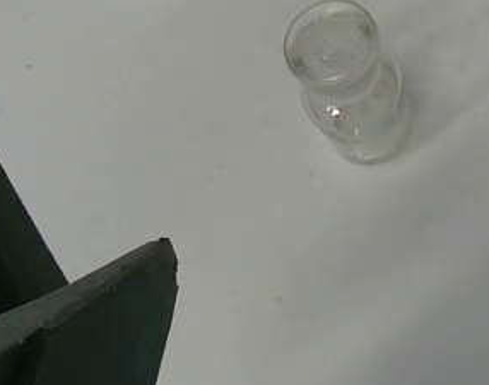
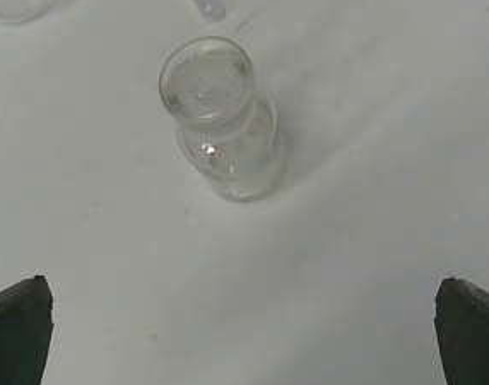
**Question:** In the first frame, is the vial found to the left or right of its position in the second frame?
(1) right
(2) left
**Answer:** (1)

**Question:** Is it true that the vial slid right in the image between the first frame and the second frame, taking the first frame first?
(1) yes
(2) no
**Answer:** (2)

